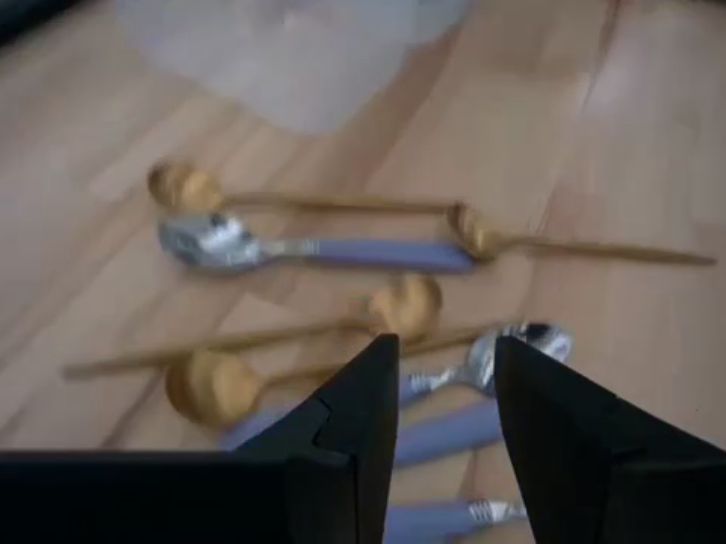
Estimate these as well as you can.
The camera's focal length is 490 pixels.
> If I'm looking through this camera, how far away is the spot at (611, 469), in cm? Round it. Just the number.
6
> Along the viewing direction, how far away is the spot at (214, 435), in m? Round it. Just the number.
0.22
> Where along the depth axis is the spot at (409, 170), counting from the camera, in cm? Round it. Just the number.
32
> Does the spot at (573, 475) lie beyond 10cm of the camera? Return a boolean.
false
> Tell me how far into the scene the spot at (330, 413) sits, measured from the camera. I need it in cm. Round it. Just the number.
7
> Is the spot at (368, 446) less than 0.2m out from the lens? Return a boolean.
true
